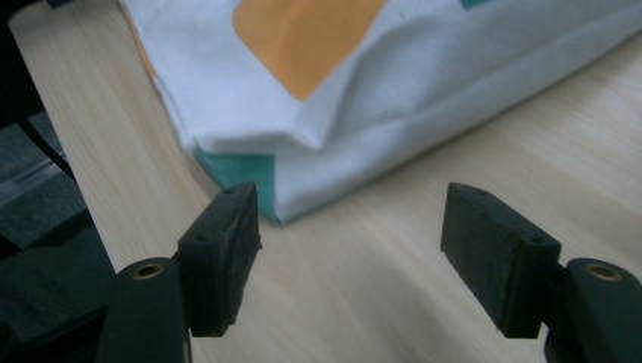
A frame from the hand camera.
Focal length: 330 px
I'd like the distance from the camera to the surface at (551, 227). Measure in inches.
About 5.5 in.
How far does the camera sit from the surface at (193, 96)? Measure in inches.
About 8.0 in.
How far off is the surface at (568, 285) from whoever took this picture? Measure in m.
About 0.063 m.
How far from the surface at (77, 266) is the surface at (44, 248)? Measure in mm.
About 43 mm.
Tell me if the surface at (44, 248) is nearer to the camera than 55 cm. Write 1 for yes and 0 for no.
1
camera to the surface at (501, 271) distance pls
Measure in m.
About 0.072 m.
